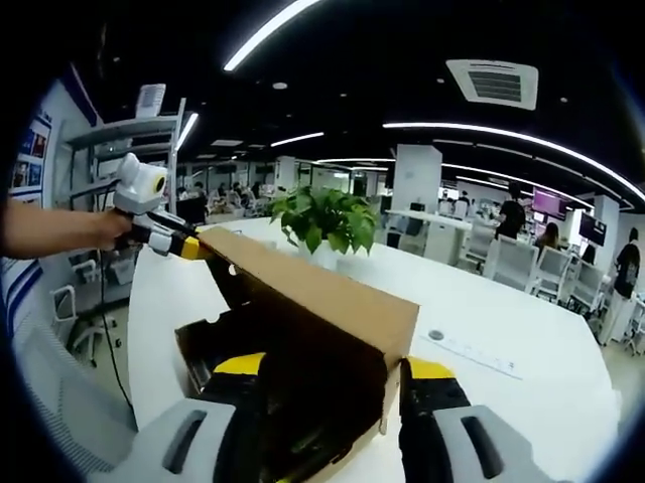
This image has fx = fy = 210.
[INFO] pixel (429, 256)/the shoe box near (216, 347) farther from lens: pixel (429, 256)
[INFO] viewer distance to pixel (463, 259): 2.76 m
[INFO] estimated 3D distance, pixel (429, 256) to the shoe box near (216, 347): 3.10 m
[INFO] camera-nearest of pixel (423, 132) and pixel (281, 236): pixel (281, 236)
